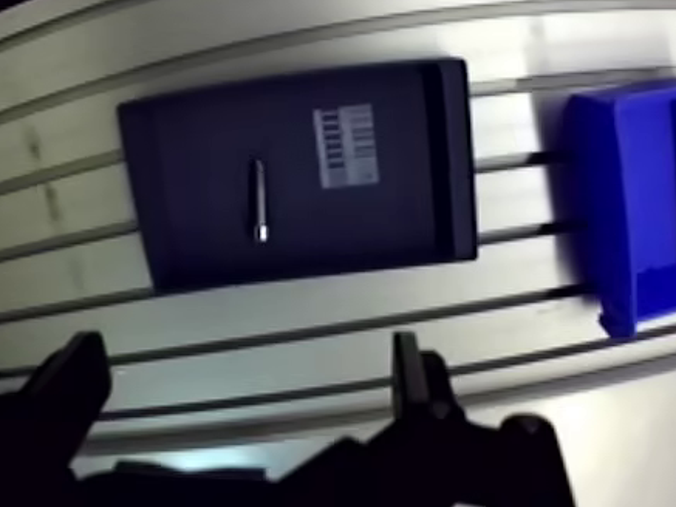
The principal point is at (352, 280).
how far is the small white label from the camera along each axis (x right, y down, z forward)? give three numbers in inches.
(-0.2, -3.4, 14.2)
